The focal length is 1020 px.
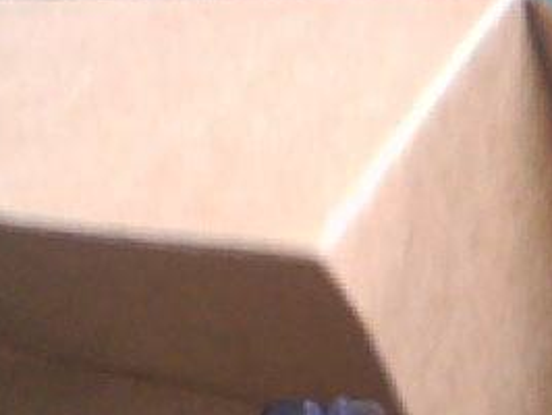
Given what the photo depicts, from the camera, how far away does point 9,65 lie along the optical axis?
267 millimetres

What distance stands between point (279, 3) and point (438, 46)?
48 mm

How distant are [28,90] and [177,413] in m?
0.158

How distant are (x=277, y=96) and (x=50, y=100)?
61 millimetres

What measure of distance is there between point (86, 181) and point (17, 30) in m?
0.078

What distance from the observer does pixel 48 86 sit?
0.830ft

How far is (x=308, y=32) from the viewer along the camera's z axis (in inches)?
9.19

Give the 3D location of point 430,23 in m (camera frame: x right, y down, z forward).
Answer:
(0.034, -0.040, 0.221)

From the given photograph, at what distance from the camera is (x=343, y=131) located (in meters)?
0.205

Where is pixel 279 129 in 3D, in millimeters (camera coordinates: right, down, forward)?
(1, -16, 212)

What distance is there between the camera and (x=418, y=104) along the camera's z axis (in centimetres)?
20.3

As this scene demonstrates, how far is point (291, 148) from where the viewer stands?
0.206m

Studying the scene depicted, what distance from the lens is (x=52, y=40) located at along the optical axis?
0.268m

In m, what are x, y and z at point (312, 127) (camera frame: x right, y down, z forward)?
(0.007, -0.016, 0.209)

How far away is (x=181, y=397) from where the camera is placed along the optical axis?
0.375 metres

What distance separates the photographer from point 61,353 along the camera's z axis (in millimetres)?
394
